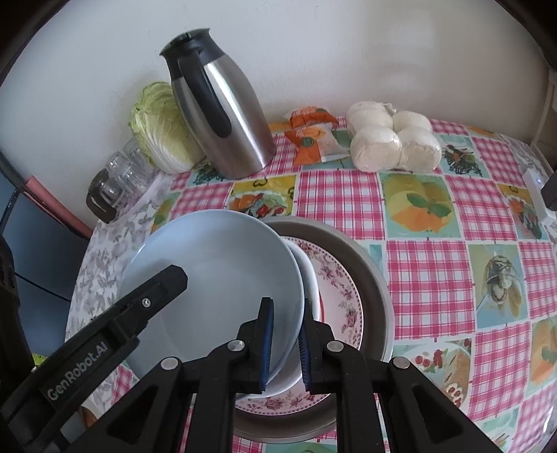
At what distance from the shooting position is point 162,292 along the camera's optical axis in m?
0.107

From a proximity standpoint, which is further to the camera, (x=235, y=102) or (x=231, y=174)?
(x=231, y=174)

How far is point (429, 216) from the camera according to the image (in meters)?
0.250

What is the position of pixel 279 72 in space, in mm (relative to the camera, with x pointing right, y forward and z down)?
(1, 378, -331)

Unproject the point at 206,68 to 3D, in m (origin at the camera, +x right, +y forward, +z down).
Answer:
(-0.097, 0.227, -0.218)

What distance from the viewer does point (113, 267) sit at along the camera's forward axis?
0.377 m

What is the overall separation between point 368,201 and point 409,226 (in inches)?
2.67

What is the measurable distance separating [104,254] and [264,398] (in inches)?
20.12

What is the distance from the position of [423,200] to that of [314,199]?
0.165 meters

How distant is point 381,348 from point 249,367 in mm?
138

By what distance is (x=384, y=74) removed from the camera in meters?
0.334

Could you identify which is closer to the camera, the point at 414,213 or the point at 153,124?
the point at 414,213

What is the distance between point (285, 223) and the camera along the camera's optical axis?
0.238 m

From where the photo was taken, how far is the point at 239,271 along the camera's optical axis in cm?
14.0

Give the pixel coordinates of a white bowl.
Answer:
(310, 277)

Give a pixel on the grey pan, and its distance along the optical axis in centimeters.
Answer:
(374, 281), 18.0 centimeters

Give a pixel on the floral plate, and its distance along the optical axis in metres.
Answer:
(342,291), 0.195 metres

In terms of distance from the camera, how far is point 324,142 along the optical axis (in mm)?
323

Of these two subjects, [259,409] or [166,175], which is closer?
[259,409]

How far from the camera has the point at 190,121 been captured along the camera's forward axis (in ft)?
0.984
